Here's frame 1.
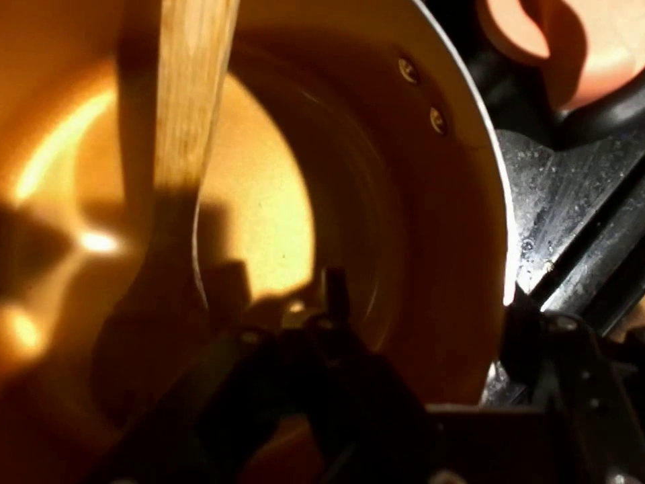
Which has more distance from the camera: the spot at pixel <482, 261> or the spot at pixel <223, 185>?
the spot at pixel <223, 185>
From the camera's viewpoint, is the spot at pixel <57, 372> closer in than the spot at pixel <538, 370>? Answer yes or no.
no
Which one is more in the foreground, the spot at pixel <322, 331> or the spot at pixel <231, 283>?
the spot at pixel <322, 331>
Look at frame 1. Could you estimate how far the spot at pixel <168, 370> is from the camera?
22.9 centimeters
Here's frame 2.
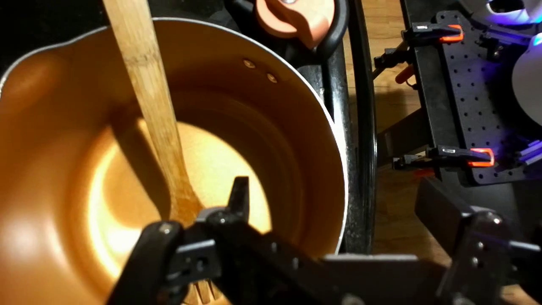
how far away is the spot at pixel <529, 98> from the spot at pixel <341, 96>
30.2 centimeters
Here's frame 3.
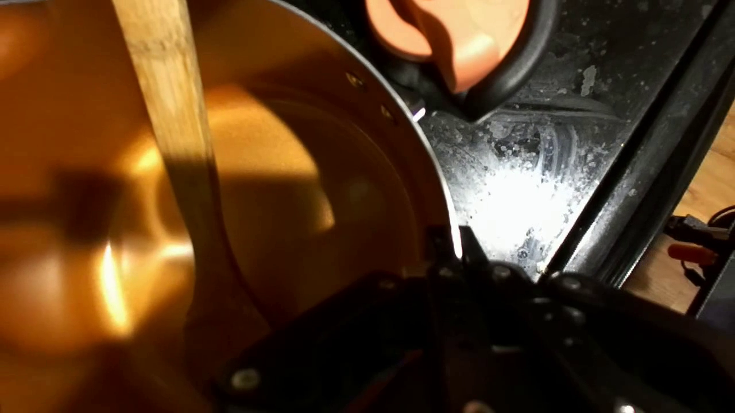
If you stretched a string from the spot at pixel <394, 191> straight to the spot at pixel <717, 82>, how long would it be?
26.1 centimeters
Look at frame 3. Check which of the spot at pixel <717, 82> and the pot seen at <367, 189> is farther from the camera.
the spot at pixel <717, 82>
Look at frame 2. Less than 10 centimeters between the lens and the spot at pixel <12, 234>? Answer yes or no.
no
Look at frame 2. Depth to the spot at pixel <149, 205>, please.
29.2 centimeters
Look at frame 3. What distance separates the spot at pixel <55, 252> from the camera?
20.0 centimeters
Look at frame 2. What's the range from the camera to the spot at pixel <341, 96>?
35.8 centimeters
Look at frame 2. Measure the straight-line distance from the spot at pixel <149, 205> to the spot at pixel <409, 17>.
52.7 centimeters
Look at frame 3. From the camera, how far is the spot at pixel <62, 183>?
19.8 centimeters
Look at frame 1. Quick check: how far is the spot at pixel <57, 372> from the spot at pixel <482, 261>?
19.0 centimeters
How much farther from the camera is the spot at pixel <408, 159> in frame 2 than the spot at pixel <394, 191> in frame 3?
31.2 centimeters
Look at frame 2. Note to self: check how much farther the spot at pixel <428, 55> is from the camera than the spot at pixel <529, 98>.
7.8 centimeters
